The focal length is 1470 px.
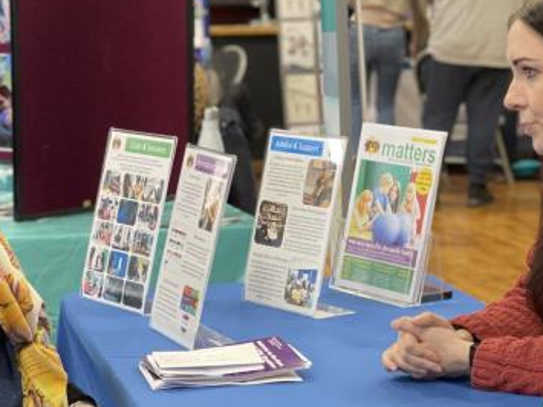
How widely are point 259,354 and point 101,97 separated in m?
1.39

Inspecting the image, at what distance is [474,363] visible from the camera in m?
1.95

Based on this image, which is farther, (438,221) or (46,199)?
(438,221)

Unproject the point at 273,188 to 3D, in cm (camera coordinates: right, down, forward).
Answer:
(0, -2, 249)

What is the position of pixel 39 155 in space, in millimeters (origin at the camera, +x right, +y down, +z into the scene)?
(-515, -106, 3279)

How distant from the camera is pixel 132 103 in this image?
3.42 m

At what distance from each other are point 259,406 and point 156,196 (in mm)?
671

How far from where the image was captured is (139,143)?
2575 mm

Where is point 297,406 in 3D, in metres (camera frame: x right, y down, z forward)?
(0.03, 0.26, 1.89)

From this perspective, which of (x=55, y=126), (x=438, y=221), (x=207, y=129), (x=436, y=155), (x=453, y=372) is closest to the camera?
(x=453, y=372)

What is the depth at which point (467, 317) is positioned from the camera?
222 centimetres

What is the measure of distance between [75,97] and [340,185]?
108 centimetres

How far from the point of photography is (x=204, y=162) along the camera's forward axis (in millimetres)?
2341

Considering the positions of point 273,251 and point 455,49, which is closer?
point 273,251

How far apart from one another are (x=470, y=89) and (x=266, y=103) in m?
1.89

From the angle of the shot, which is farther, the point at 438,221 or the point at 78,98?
the point at 438,221

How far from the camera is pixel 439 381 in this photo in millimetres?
2007

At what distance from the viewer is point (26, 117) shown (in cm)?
322

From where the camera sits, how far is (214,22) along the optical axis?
986cm

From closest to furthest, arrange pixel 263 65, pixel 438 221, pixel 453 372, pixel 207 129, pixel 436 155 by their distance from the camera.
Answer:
pixel 453 372 → pixel 436 155 → pixel 207 129 → pixel 438 221 → pixel 263 65

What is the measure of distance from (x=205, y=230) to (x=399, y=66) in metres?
6.10

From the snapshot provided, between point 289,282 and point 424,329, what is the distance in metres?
0.49

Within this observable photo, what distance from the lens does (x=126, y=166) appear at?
2588 millimetres
